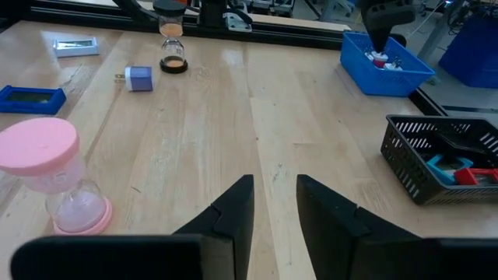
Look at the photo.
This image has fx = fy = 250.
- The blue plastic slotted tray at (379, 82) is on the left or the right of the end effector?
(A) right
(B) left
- (A) right
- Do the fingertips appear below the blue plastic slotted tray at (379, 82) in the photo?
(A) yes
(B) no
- (A) yes
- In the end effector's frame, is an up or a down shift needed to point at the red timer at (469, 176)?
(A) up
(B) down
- (B) down
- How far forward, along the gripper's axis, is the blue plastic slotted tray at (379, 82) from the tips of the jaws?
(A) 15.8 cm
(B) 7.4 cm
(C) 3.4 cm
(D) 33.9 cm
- (D) 33.9 cm
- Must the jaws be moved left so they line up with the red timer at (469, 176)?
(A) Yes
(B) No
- (B) No
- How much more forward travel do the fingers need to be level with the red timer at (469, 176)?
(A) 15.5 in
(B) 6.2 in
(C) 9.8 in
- (B) 6.2 in
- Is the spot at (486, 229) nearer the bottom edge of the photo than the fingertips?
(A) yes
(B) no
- (A) yes
